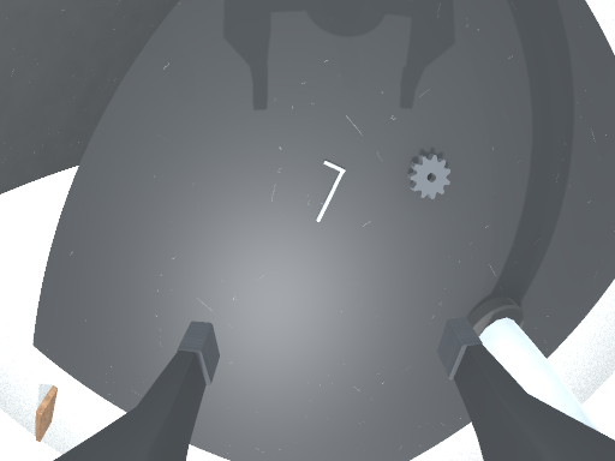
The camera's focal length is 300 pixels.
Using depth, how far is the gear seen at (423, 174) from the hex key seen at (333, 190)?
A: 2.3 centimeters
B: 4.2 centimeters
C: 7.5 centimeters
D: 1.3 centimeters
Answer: C
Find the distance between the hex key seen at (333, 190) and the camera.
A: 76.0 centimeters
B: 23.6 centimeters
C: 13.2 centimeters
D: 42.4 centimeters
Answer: B
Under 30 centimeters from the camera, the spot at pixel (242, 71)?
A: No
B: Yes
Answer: B
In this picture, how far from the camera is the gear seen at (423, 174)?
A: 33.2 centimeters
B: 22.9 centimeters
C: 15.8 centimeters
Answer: B
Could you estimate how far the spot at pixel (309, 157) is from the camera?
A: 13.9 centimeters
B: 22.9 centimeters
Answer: B
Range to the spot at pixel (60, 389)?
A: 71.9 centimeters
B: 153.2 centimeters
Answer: B
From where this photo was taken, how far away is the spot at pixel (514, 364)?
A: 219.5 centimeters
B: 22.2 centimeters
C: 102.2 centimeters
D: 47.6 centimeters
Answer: B
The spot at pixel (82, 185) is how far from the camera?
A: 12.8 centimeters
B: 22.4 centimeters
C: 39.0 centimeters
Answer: B
